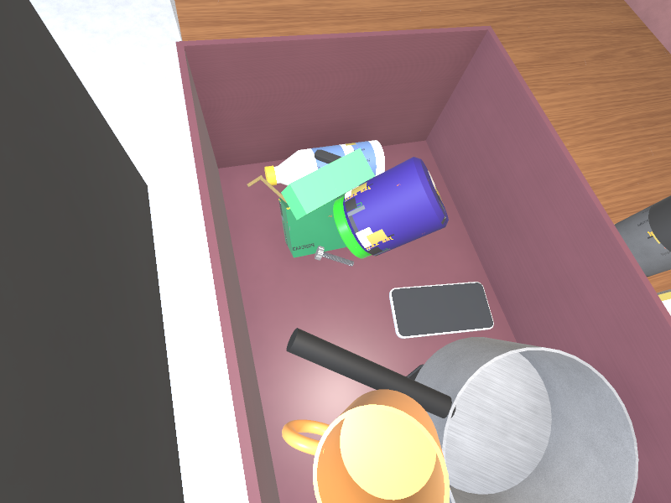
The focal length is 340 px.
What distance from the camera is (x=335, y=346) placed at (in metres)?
0.31

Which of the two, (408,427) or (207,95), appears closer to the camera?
(408,427)

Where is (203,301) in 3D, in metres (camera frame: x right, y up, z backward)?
(-0.440, -0.166, -1.140)

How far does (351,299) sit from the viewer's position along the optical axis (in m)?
0.51

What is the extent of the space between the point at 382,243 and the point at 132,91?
59.74 inches

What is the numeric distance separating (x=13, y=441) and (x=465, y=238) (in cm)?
67.1

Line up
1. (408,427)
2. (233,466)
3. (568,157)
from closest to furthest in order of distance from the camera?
(408,427) < (568,157) < (233,466)

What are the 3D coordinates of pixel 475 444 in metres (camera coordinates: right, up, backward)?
(0.177, -0.244, -0.432)

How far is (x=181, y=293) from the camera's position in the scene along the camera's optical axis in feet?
3.74

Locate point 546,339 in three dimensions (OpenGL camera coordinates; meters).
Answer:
(0.287, -0.119, -0.466)

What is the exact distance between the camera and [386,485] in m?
0.29

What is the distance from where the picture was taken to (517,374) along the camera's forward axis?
449 mm

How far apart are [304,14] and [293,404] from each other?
78.0 cm

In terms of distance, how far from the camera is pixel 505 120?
45.9 cm

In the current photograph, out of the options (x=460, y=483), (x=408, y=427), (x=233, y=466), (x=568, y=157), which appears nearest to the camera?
(x=408, y=427)

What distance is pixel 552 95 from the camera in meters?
0.77

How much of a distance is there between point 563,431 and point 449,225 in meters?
0.33

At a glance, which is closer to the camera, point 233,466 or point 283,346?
point 283,346

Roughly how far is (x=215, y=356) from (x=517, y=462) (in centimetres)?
88.9

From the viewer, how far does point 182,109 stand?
1429 millimetres

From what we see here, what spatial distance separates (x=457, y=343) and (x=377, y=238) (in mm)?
176

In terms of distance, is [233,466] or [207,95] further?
[233,466]

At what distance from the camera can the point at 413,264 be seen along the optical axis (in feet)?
1.80
